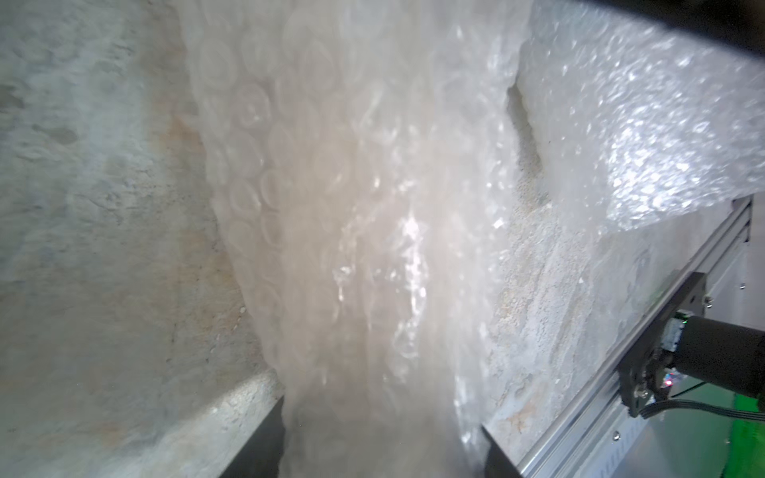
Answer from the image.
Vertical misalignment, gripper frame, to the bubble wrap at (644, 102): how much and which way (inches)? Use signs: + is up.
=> +3.4
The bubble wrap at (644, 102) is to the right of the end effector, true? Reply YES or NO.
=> YES
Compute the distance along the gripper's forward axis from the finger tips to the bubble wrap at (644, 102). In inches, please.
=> 3.4
